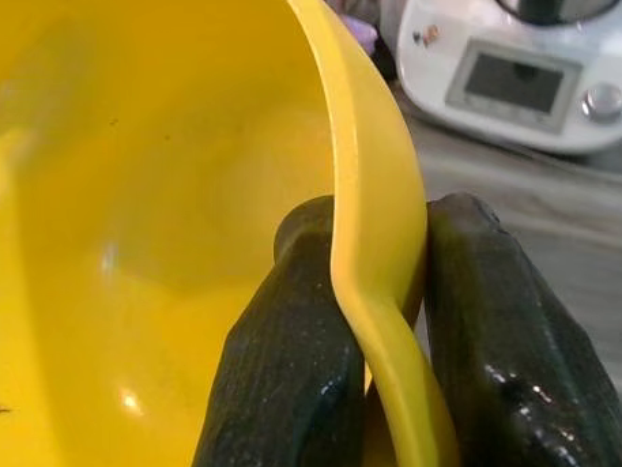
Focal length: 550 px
Which is farther from the spot the photo was taken from, pixel (158,316) or pixel (500,57)?
1. pixel (158,316)
2. pixel (500,57)
2.
How far away does pixel (151,277) sit from the point where this was shot?
1. 0.44 m
2. 0.16 m
3. 0.27 m
4. 0.10 m
2.
Camera distance of pixel (98,196)?
1. 0.16 m
2. 0.05 m
3. 0.09 m
4. 0.31 m
1.
How far is pixel (158,316) from pixel (486,214)?
1. 0.11 m
2. 0.06 m
1.
Depth to pixel (486,214), please.
1. 0.16 m
2. 0.08 m
2.
